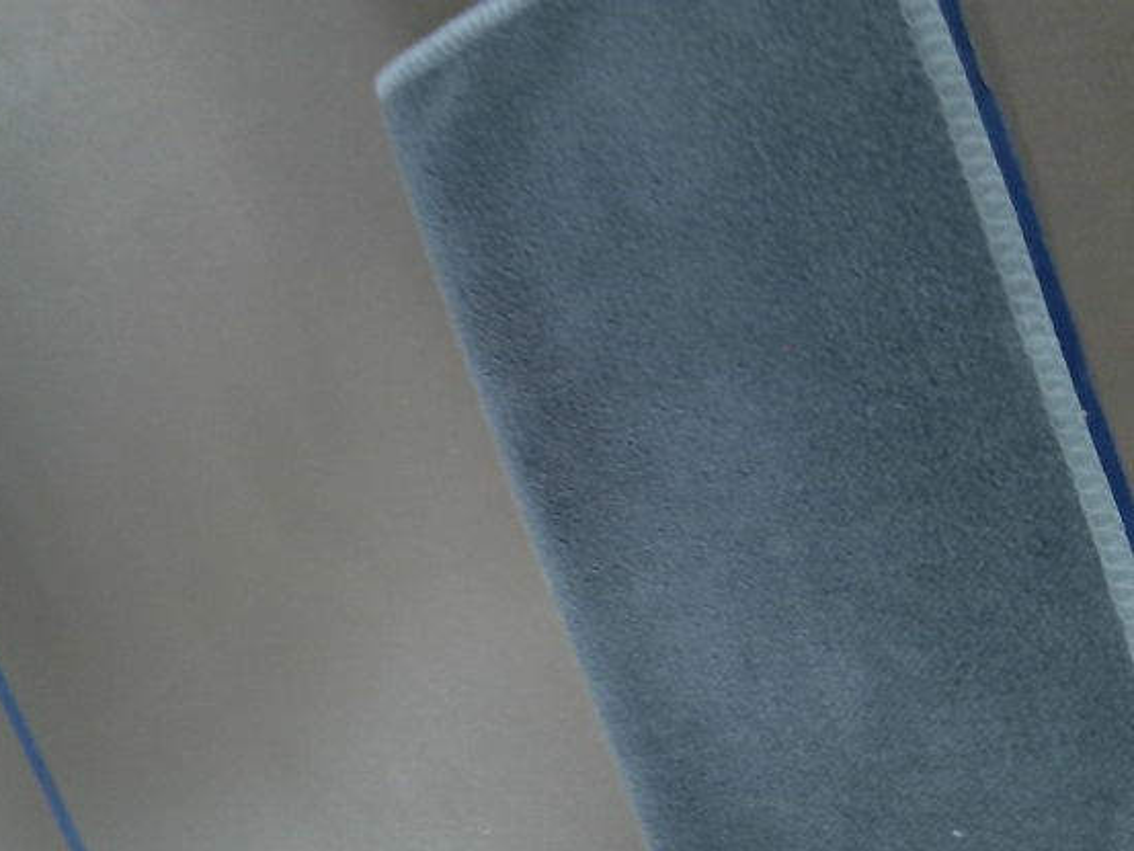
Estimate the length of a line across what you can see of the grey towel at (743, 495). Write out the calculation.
Real size ≈ 13.8 cm
Edge pixels: (546, 564), (1069, 383)
Size in the image = √((1069 - 546)² + (564 - 383)²) = 553 px
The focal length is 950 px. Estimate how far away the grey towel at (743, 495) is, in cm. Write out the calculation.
Distance from the camera = focal length · real size / size in the image = 950 · 13.8 / 553 = 23.7 cm
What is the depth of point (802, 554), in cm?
23.9
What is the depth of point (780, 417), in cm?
23.4
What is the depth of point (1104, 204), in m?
0.192
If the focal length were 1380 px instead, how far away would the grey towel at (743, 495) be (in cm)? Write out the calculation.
Distance from the camera = focal length · real size / size in the image = 1380 · 13.8 / 553 = 34.4 cm
